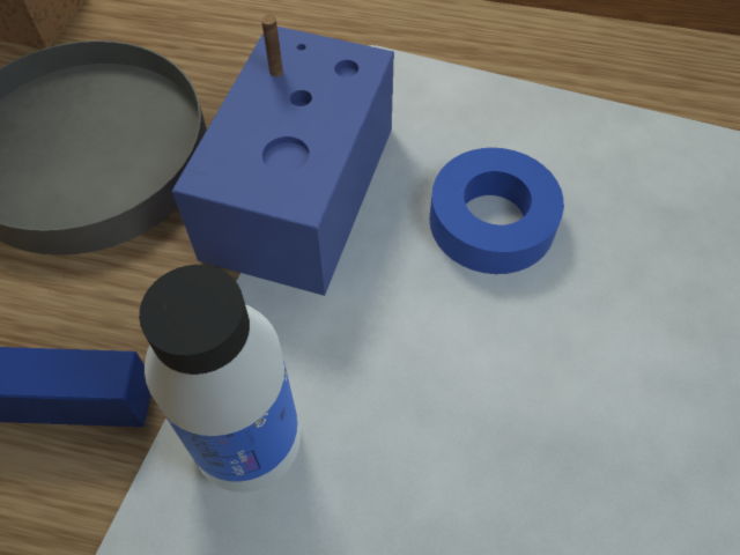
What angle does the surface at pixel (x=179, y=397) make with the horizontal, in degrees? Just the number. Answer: 67
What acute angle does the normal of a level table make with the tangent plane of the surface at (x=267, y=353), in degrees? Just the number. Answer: 23
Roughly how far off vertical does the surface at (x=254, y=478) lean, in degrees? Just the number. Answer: 0
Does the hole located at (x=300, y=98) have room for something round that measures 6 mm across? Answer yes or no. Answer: Yes
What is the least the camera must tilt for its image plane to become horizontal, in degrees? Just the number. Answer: 32
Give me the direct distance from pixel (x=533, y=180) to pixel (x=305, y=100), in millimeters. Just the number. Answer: 115
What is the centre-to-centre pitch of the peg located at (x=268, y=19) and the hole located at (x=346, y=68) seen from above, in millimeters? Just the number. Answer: 33
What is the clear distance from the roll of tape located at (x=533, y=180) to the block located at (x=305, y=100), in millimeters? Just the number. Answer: 34
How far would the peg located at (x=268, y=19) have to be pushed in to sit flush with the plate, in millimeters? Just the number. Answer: 30
